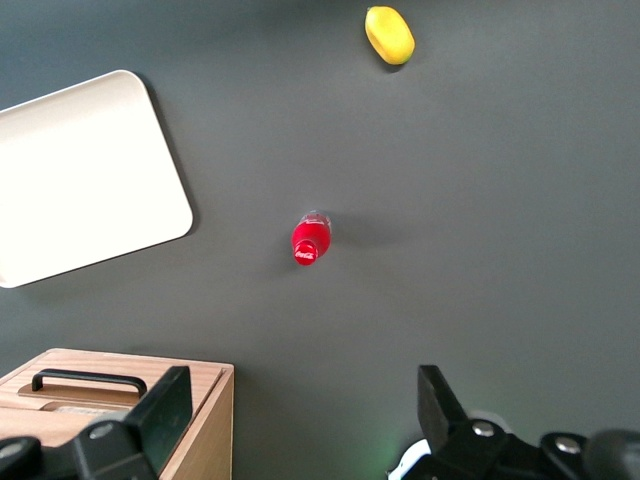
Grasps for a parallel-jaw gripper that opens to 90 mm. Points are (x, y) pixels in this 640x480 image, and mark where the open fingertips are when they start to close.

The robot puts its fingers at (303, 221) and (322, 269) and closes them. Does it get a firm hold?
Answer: Yes

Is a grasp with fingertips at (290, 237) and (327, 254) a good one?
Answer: Yes

